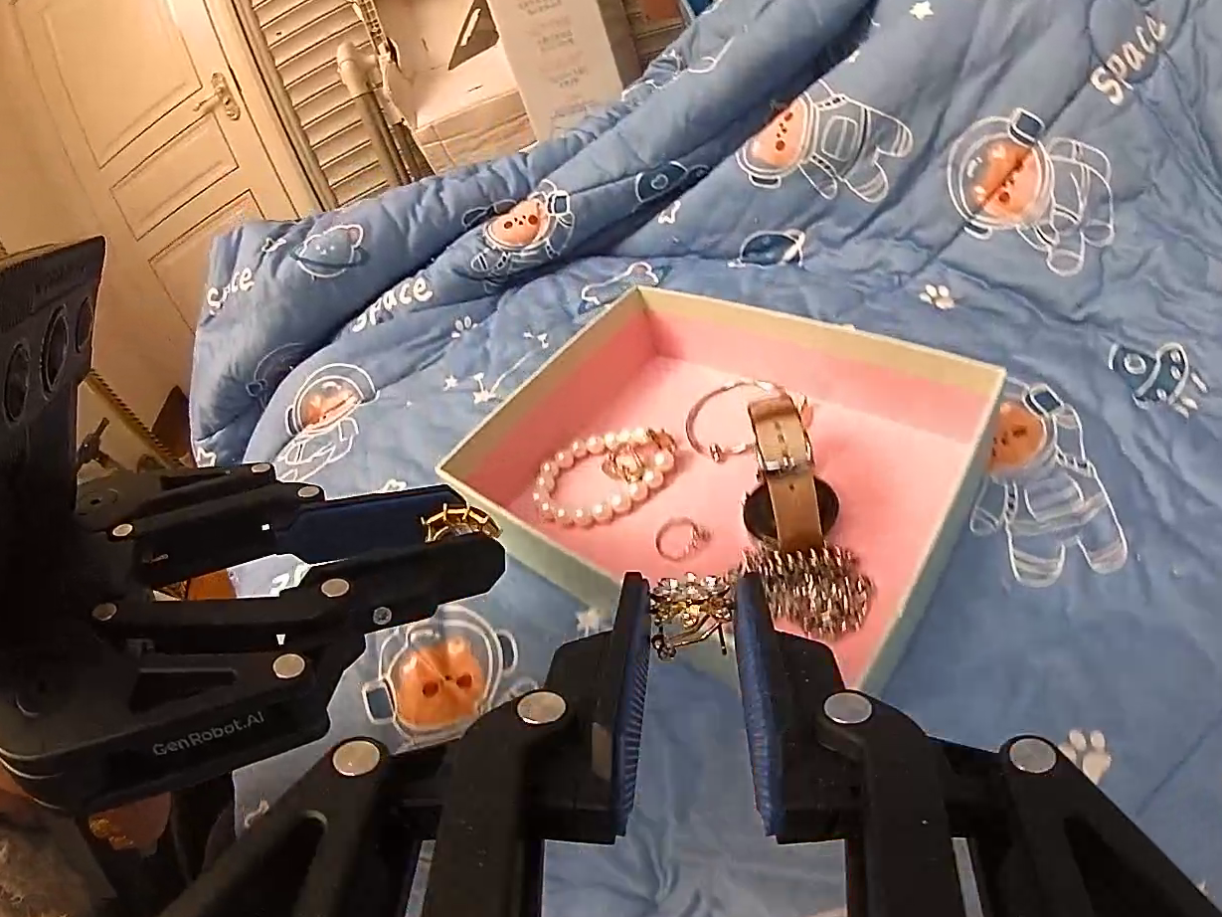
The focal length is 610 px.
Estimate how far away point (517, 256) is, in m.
0.43
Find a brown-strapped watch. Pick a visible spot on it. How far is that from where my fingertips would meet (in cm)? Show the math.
Where the fingertips would meet: at (693, 600), depth ≈ 12.9 cm
Brown-strapped watch: at (786, 514), depth ≈ 22.0 cm
Forward = object depth − fingertip depth = 22.0 − 12.9 = 9.1 cm
Right of the fingertips ≈ 3.5 cm
Down from the fingertips ≈ -0.6 cm
Distance = √(forward² + right² + down²) = √(9.1² + 3.5² + (-0.6)²) = 9.8 cm
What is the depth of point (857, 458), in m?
0.27
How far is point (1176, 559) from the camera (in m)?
0.19
